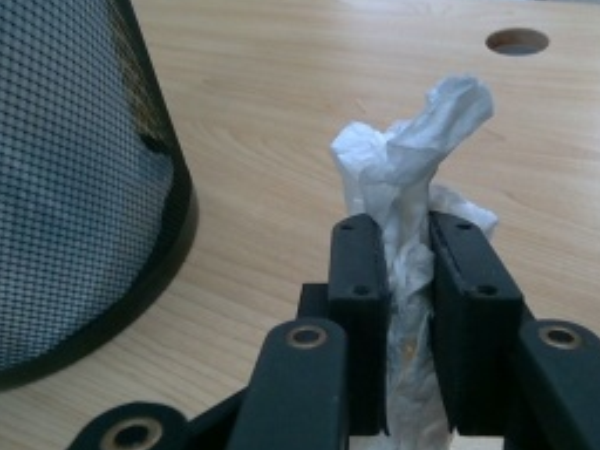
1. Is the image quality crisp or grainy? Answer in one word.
Grainy
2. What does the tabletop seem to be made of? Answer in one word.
Wood
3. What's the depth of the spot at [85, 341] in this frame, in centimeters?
25.0
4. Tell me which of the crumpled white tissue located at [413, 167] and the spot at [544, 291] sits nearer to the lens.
crumpled white tissue located at [413, 167]
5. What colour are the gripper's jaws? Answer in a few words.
Black
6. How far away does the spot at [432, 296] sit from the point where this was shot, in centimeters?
9.1
